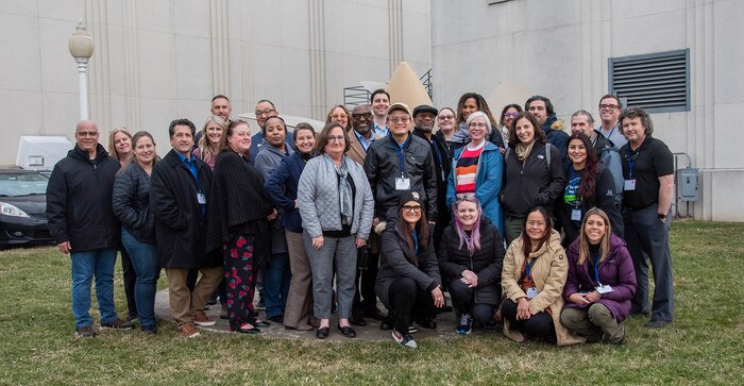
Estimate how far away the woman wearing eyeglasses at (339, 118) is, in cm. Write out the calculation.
Edges: (344, 105), (344, 128)
Real size ≈ 23.0 cm
Size in pixels = 128 - 105 = 23 px
Focal length ≈ 730 px
Depth = focal length · real size / size in pixels = 730 · 23.0 / 23 = 730.0 cm
